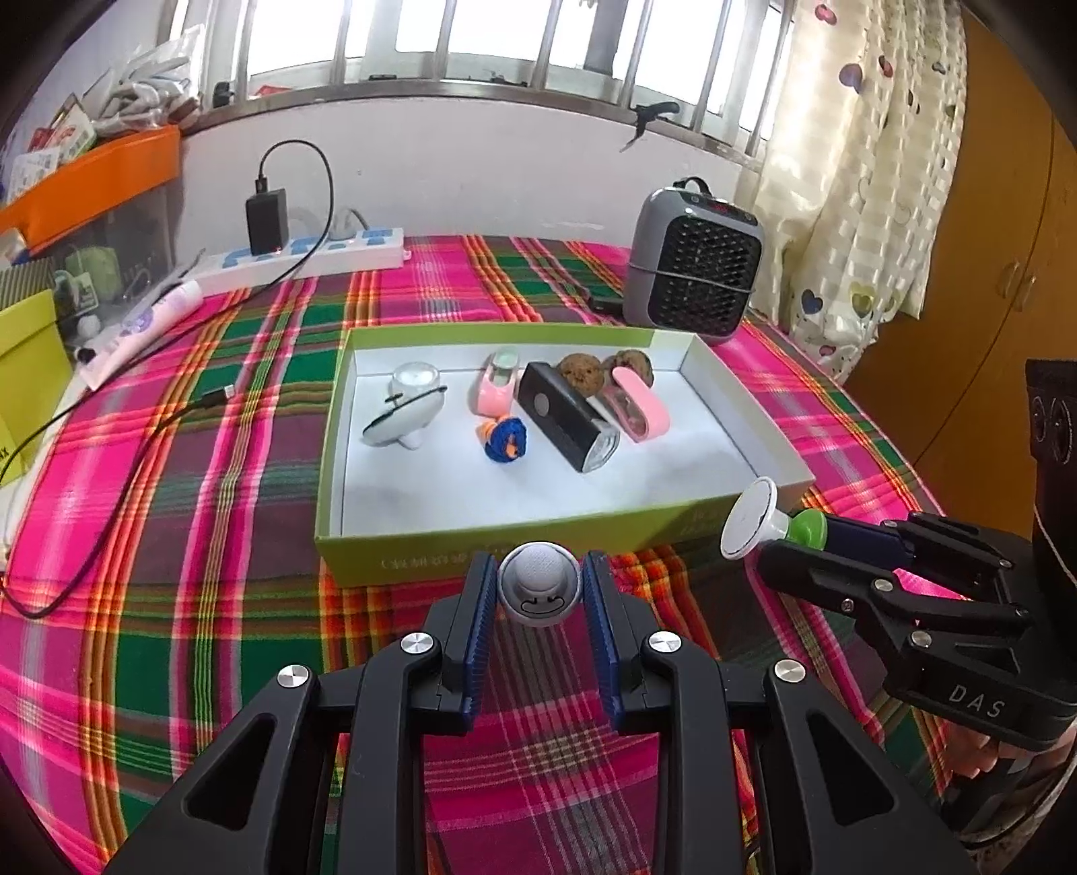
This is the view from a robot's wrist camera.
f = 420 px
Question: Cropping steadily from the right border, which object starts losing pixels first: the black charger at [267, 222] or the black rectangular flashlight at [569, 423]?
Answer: the black rectangular flashlight

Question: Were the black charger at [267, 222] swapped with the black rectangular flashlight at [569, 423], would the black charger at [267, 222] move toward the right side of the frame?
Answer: yes

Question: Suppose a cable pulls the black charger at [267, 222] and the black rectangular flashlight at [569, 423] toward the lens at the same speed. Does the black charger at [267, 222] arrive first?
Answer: no

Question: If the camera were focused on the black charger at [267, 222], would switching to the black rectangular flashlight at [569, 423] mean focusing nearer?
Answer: yes

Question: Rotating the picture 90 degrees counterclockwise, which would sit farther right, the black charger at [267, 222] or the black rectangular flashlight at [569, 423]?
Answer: the black rectangular flashlight

